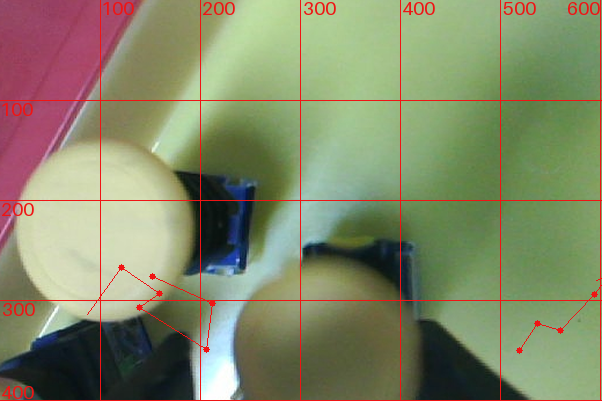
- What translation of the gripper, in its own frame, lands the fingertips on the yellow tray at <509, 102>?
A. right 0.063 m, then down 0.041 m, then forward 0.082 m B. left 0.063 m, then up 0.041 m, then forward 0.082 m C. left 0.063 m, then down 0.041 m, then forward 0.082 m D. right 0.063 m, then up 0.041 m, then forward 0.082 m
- D
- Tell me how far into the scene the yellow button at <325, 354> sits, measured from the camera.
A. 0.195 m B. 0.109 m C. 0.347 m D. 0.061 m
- B
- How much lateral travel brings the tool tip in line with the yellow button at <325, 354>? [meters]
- right 0.003 m
